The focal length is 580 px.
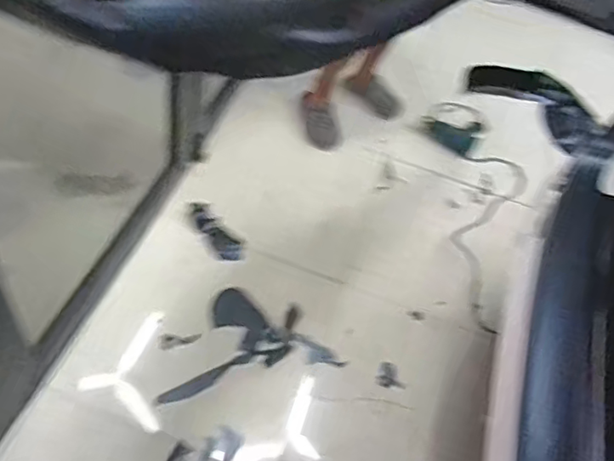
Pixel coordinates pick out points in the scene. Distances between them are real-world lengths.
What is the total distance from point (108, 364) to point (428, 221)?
1107 millimetres

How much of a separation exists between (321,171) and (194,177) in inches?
18.15

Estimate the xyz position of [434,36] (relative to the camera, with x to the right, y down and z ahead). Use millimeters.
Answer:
(570, -865, 2570)

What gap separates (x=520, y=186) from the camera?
2.134m

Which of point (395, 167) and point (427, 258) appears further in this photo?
point (395, 167)

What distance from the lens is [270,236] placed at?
1.873 metres

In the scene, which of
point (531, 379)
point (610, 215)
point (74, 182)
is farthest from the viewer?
point (74, 182)

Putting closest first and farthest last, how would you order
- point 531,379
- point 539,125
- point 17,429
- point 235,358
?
point 531,379, point 17,429, point 235,358, point 539,125

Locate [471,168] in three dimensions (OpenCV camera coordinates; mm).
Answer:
(591, -222, 2074)

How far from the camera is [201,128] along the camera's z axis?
1846 millimetres

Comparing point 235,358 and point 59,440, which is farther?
point 235,358

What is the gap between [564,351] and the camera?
90.1 centimetres

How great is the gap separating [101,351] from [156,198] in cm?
49.0

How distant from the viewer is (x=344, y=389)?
1.530 meters

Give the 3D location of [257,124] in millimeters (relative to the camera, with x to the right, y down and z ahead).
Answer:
(-180, -382, 2083)

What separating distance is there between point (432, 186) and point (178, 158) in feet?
2.907

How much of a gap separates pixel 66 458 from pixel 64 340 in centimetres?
28.1

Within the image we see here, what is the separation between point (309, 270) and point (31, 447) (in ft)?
2.865

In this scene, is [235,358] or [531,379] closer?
[531,379]

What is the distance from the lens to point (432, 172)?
2088 mm

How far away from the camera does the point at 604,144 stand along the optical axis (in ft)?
4.053

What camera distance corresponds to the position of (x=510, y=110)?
2.477 meters

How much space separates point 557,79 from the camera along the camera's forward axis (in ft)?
7.967
